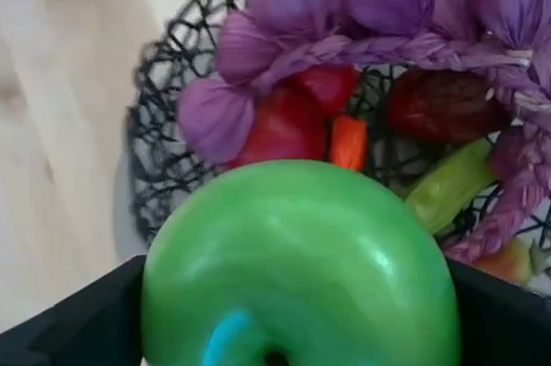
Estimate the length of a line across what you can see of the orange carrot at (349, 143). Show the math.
Real size: about 2.5 cm
Edges: (331, 141), (366, 145)
Size in pixels = sqrt((366 - 331)^2 + (145 - 141)^2) = 35 px
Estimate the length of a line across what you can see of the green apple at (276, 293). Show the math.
Real size: about 6.7 cm
Edges: (141, 293), (454, 293)
Size in pixels = 454 - 141 = 313 px
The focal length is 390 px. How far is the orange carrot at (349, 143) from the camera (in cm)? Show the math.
Distance = focal length * real size / size in pixels = 390 * 2.5 / 35 = 27.9 cm
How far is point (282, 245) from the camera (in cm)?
7.6
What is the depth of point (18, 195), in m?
0.34
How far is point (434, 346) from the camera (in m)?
0.07
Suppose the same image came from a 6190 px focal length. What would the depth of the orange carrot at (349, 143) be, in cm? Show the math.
Distance = focal length * real size / size in pixels = 6190 * 2.5 / 35 = 442.1 cm
